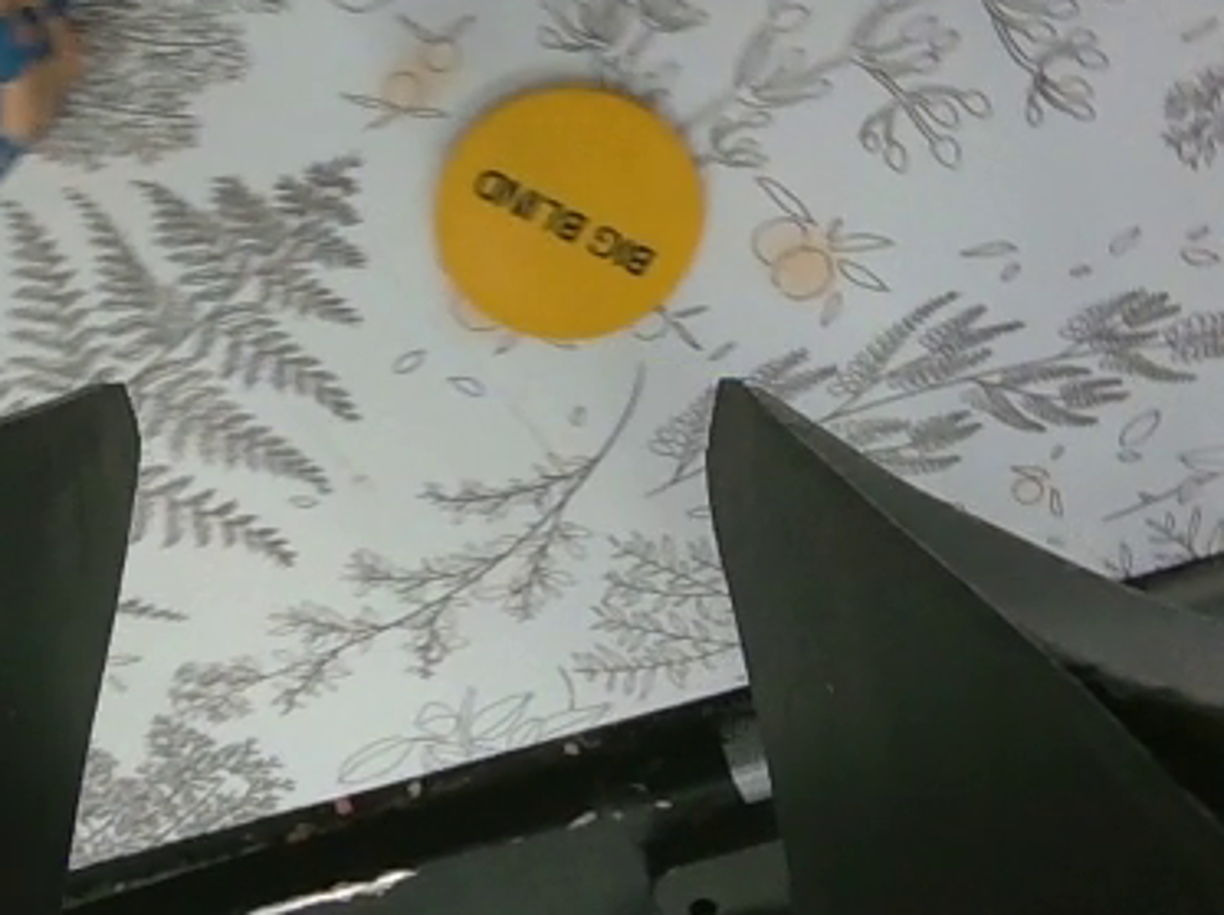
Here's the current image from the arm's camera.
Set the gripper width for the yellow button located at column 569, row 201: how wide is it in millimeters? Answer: 48 millimetres
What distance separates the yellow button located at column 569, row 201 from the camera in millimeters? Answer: 230 millimetres
